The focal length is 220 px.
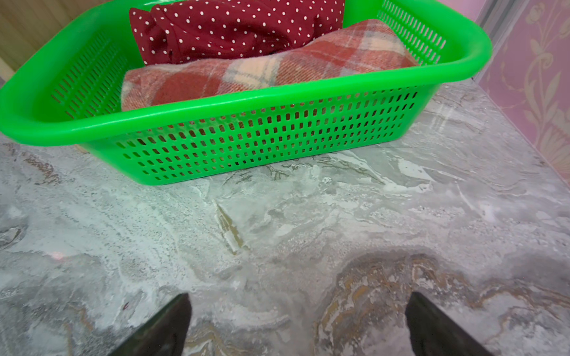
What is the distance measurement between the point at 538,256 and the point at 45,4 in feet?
1.595

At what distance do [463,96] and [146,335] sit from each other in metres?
0.399

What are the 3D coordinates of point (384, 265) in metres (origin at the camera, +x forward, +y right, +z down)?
(0.170, 0.079, 0.064)

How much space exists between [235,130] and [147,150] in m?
0.071

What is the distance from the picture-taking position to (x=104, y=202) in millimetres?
227

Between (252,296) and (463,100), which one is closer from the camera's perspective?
(252,296)

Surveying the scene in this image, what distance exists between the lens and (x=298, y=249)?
0.183 m

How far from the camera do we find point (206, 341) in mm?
149

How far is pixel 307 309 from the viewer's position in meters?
0.156

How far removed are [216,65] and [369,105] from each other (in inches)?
5.59

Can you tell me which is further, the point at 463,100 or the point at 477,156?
the point at 463,100

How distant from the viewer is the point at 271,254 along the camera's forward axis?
0.183 metres

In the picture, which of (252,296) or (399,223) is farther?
(399,223)

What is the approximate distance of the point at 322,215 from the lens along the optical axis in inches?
7.90

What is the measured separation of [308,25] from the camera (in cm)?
27.2

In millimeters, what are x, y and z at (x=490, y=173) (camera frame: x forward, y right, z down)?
(215, 211, -5)

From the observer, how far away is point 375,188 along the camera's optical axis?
0.703 feet

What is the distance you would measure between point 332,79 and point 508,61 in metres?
0.345

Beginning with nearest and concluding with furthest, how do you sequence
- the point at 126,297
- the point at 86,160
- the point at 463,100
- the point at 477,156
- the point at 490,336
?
1. the point at 490,336
2. the point at 126,297
3. the point at 477,156
4. the point at 86,160
5. the point at 463,100

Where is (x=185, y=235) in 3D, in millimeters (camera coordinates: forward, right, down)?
(198, -87, 47)

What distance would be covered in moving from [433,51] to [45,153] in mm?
452

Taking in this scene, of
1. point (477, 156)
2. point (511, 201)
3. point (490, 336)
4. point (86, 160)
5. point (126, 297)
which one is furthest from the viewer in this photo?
point (86, 160)

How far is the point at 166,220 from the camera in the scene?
0.209 meters
